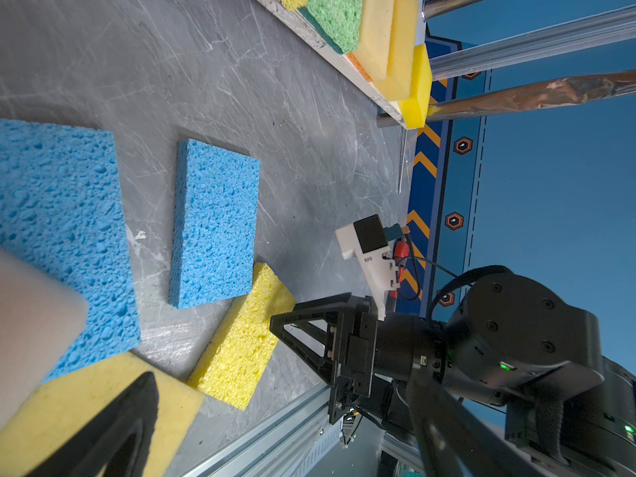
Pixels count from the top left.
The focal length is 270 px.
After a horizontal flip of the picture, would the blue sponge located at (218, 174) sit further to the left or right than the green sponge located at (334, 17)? right
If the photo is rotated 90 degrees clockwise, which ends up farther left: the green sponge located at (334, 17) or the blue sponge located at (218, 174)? the blue sponge
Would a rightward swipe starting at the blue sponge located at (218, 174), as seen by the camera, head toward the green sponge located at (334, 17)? yes
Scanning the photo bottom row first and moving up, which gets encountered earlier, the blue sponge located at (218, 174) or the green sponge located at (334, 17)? the blue sponge
